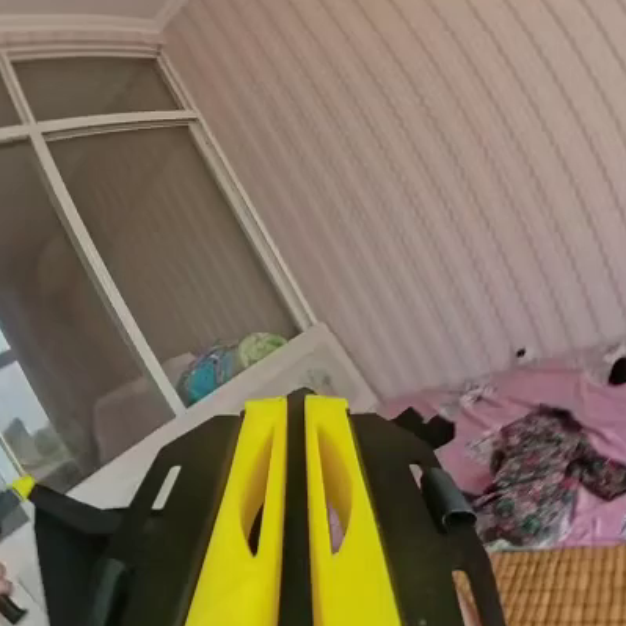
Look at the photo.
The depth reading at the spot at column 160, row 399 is 5.0 feet.
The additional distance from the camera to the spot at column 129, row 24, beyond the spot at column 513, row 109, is 1.9 feet.
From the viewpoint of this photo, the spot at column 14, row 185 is 4.9 feet away.
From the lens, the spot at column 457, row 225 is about 5.6 feet away.
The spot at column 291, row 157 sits 6.7 feet from the camera.
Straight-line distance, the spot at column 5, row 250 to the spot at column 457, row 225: 5.7 feet.
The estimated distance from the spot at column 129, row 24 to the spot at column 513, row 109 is 6.5 feet.
